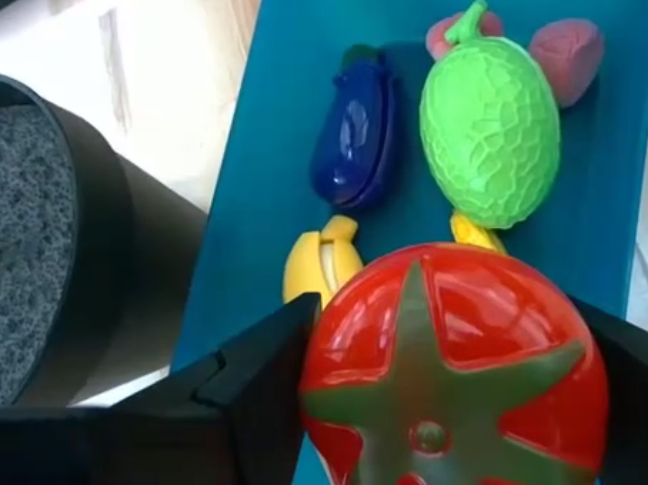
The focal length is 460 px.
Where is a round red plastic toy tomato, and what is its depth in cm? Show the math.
Pixel: (453, 387)
Endpoints: (306, 364), (601, 364)
Apparent span = 601 - 306 = 295 px
Actual span: about 4.8 cm
Distance = focal length * actual span / apparent span = 460 * 4.8 / 295 = 7.5 cm
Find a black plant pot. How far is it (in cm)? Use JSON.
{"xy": [139, 226], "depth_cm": 15.4}
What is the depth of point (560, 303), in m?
0.076
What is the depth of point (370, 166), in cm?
19.1
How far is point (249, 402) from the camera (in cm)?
6.6
